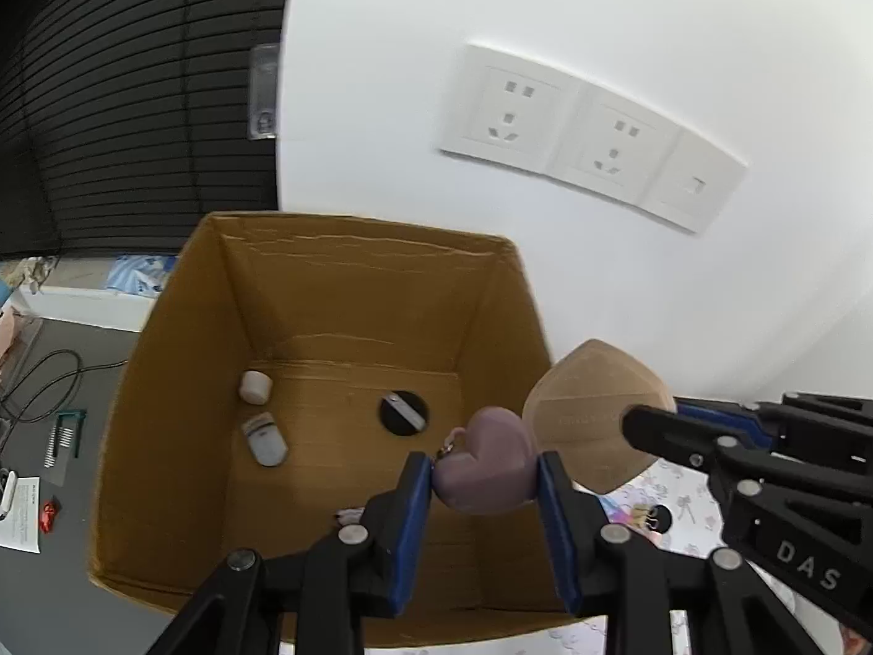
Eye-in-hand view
Which wording, farther from or closer to, turns 'the small white cylinder at column 256, row 386 is ___ the lens than the folded tan face mask at column 592, row 412' into a correct statement? farther from
Does the left side of the frame lie nearer to the small white cylinder at column 256, row 386 than the right side does? yes
If a scanner swept across the photo starting from its left edge, which would it reach first, the small white cylinder at column 256, row 386 or the folded tan face mask at column 592, row 412? the small white cylinder
After releasing the folded tan face mask at column 592, row 412, which way in the camera image should the wrist move to get to the black disc at column 402, row 412, right or left? left
If the open cardboard box at column 183, row 350 slid sideways at a constant speed, which way, right or left, would get it out of the photo later? right
